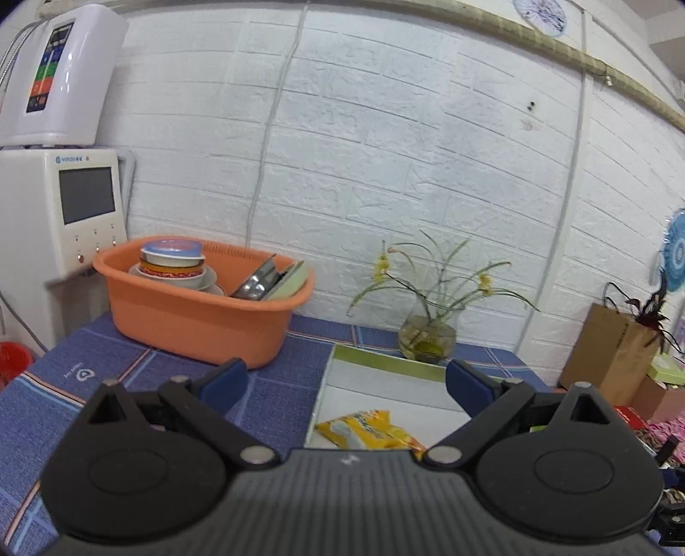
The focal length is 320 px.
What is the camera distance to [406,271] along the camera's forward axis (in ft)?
2.075

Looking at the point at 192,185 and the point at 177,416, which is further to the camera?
the point at 192,185

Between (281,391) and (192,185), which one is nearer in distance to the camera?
(281,391)

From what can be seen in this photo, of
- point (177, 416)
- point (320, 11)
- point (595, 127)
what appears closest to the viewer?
point (177, 416)

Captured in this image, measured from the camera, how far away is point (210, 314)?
357mm

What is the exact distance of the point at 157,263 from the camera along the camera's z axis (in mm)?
411

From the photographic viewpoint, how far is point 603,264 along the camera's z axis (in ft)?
2.200

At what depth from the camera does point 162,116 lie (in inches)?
19.83

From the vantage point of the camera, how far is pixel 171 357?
391mm

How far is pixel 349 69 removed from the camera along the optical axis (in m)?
0.513

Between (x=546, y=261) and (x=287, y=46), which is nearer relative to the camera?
(x=287, y=46)

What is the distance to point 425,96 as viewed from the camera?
537 mm

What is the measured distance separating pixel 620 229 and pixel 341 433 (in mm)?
885

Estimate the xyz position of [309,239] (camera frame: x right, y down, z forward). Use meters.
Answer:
(-0.083, -0.086, 0.610)

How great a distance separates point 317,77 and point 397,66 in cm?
15.8

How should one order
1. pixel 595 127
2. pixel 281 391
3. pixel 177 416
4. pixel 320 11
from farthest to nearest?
1. pixel 595 127
2. pixel 320 11
3. pixel 281 391
4. pixel 177 416

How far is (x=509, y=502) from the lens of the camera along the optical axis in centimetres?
4.2

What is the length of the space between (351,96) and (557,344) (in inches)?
31.22

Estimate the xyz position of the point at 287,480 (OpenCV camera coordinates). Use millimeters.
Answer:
(-12, 37, 51)

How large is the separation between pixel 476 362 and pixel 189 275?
567 millimetres

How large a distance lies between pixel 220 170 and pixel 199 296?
1.087 ft

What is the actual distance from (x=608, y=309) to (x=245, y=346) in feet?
2.790

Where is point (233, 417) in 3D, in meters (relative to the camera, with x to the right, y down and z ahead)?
(-0.137, 0.153, 0.324)
